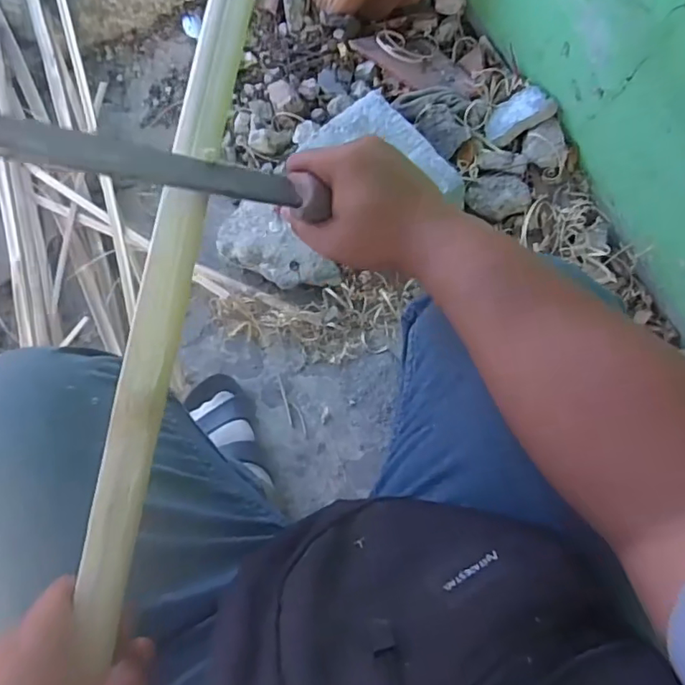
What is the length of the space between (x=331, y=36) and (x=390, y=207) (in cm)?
69.7

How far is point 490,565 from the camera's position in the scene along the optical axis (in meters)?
0.295

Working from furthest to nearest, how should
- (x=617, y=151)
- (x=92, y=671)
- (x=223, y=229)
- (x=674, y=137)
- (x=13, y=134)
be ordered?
(x=223, y=229)
(x=617, y=151)
(x=674, y=137)
(x=92, y=671)
(x=13, y=134)

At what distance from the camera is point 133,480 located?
308mm

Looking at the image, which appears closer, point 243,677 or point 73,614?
point 243,677

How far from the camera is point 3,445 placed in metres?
0.353

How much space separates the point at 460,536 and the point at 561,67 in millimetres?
706

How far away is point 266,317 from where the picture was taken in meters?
0.804

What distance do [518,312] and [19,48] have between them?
3.223 feet

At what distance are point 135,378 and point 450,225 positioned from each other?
0.206 metres

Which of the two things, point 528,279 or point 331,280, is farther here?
point 331,280

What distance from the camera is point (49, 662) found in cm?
28.5

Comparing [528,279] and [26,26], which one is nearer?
[528,279]

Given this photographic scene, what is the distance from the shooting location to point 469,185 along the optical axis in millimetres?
810

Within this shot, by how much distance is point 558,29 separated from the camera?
2.325 feet

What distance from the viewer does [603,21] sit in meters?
0.624

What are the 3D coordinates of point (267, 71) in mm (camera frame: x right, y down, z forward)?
(-130, -469, 893)

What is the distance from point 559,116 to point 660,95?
0.190 m

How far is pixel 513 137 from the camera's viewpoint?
2.661 feet

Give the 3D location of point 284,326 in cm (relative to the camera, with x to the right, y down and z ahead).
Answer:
(-8.6, -2.7, 80.2)

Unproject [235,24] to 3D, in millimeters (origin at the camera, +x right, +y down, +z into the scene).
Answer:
(-69, -206, 332)

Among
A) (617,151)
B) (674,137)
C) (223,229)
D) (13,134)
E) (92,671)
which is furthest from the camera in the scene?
(223,229)

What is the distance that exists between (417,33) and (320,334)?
555 mm
